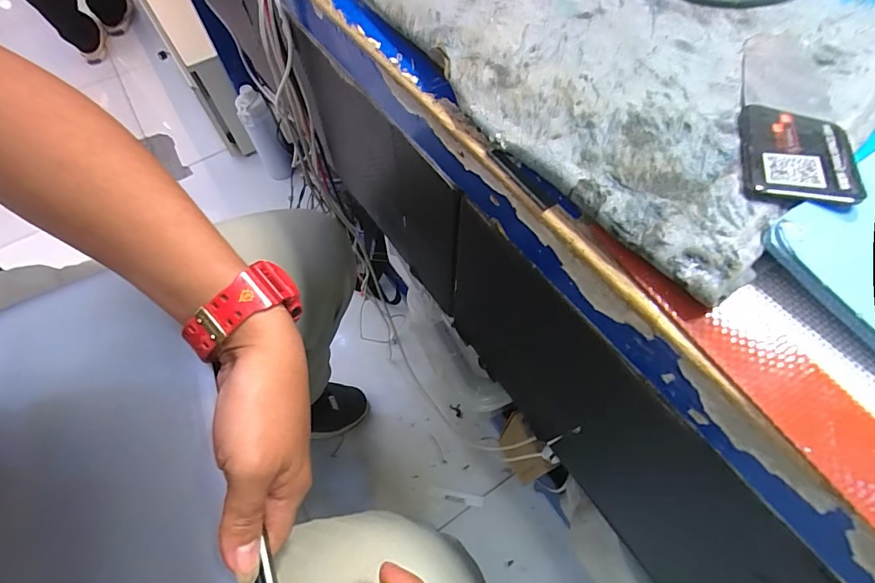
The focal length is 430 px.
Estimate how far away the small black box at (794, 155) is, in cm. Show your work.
Edge pixels: (740, 162), (856, 163)
Physical size ~ 4.4 cm
Size in the image = sqrt((856 - 740)**2 + (163 - 162)**2) = 116 px
Depth = focal length * physical size / size in the image = 430 * 4.4 / 116 = 16.3 cm
